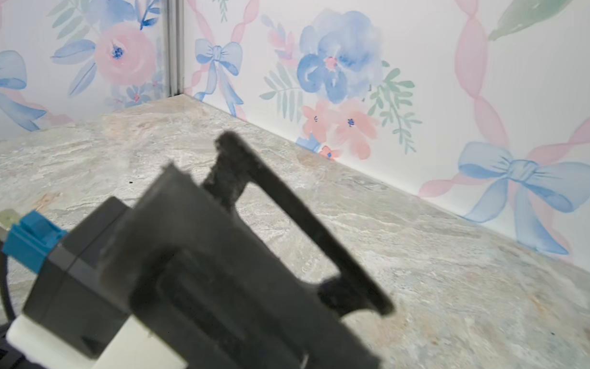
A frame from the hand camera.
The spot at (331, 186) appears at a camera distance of 512 millimeters.
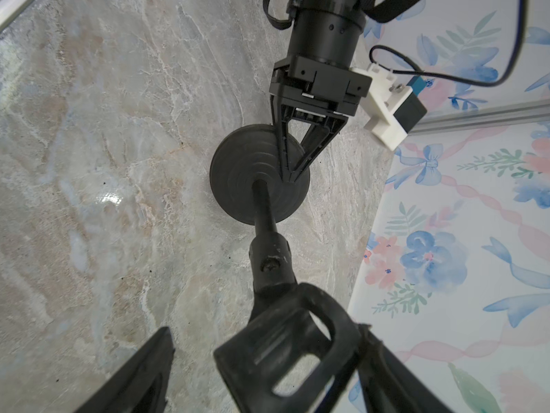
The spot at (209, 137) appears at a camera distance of 294 millimeters.
